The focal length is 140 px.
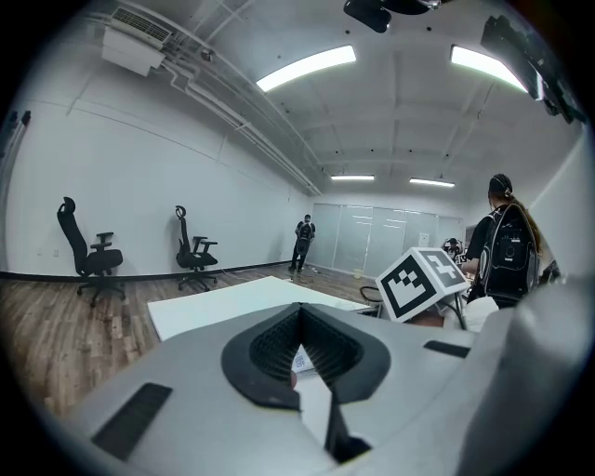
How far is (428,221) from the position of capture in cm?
324.8

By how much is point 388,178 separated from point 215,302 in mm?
5208

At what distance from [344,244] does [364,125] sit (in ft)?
11.04

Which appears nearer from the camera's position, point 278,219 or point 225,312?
point 225,312

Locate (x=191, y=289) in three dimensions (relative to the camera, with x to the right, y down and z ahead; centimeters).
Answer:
(-148.4, 73.7, 162.0)

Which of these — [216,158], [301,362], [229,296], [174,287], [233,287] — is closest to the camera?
[301,362]

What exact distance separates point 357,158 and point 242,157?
9.738ft

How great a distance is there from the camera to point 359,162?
3.49 metres

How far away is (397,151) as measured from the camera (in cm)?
290.2

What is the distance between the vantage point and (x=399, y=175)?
3747 millimetres

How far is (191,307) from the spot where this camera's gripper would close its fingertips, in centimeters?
42.1

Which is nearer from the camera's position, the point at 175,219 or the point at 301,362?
the point at 301,362

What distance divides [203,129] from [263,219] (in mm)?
2214

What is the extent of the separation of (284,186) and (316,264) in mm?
2788

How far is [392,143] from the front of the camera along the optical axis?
2.63m

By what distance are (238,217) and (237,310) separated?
101.93 inches

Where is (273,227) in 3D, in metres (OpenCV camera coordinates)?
(-0.641, -0.251, 3.616)

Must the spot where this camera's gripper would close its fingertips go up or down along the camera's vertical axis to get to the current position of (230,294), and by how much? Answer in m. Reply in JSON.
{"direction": "down", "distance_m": 0.164}

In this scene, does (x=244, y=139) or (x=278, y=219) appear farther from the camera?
(x=278, y=219)

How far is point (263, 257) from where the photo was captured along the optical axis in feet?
11.23

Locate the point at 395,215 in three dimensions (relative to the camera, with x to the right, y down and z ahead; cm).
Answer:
(294.8, -65.9, 375.0)

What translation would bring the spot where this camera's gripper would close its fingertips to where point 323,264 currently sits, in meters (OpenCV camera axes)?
(0.867, 0.893, 4.597)

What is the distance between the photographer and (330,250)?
4649 mm

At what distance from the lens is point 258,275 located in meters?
2.78

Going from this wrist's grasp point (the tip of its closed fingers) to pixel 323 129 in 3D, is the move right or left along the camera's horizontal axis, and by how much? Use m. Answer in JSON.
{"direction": "right", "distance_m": 0.587}

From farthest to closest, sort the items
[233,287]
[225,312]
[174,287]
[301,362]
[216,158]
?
[216,158] > [174,287] > [233,287] > [225,312] > [301,362]

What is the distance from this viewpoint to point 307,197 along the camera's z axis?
16.052ft
